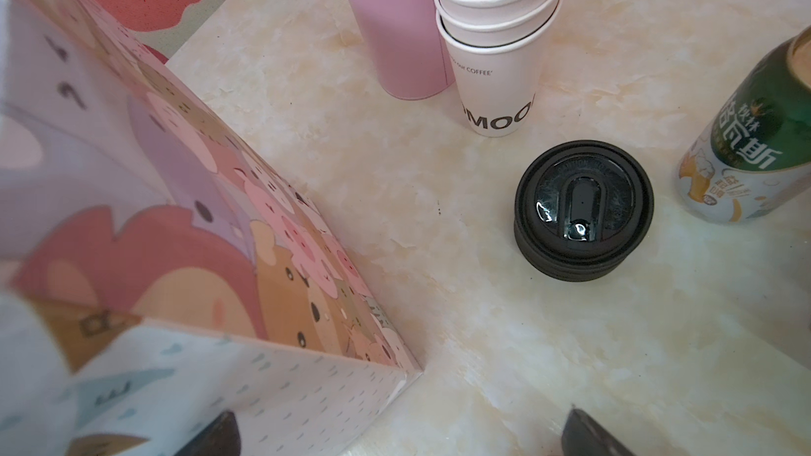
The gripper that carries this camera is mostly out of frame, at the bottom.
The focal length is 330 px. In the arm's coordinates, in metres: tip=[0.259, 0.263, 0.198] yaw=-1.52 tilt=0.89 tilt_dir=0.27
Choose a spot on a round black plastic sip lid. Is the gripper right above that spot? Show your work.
Round black plastic sip lid: pixel (584, 202)
Spot straight below the gripper: (459, 401)
Error right in the picture ≈ 0.100 m
Error up in the picture ≈ 0.118 m
Picture right, in the arm's axes = (cos(yaw), sin(yaw)) = (cos(-1.52), sin(-1.52)) = (0.051, -0.999)
Picture up, in the arm's axes = (-sin(yaw), cos(yaw)) = (0.999, 0.051)
Move = error right × picture right + error up × picture up = 0.100 × (0.051, -0.999) + 0.118 × (0.999, 0.051) = (0.123, -0.094) m
Goal = tip + move = (0.259, 0.263) + (0.123, -0.094) = (0.382, 0.169) m
Length of the move = √(0.123² + (-0.094)²) = 0.155 m
Lined up (within 0.02 m)? 0.155 ≥ 0.02, so no
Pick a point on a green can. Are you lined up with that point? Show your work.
Green can: pixel (788, 128)
Spot straight below the gripper: (459, 401)
Error right in the picture ≈ 0.191 m
Error up in the picture ≈ 0.124 m
Picture right, in the arm's axes = (cos(yaw), sin(yaw)) = (cos(-1.52), sin(-1.52)) = (0.051, -0.999)
Picture up, in the arm's axes = (-sin(yaw), cos(yaw)) = (0.999, 0.051)
Move = error right × picture right + error up × picture up = 0.191 × (0.051, -0.999) + 0.124 × (0.999, 0.051) = (0.134, -0.184) m
Goal = tip + move = (0.259, 0.263) + (0.134, -0.184) = (0.393, 0.079) m
Length of the move = √(0.134² + (-0.184)²) = 0.228 m
Lined up (within 0.02 m)? 0.228 ≥ 0.02, so no
